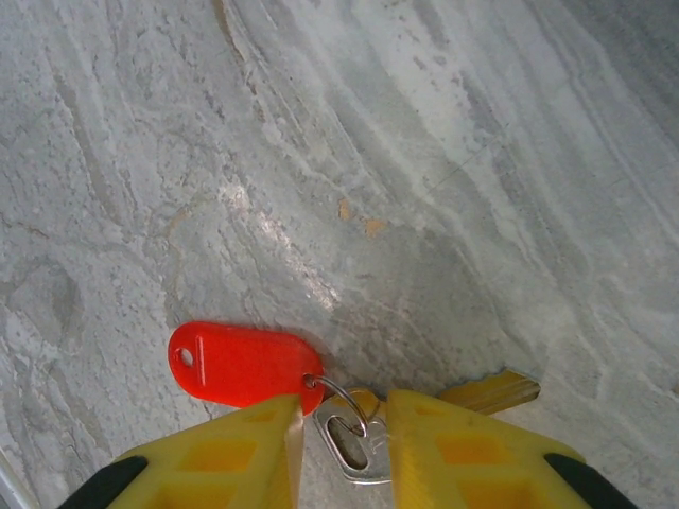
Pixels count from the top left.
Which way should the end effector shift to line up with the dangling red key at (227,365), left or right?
Left

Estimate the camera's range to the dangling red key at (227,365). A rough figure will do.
4 inches

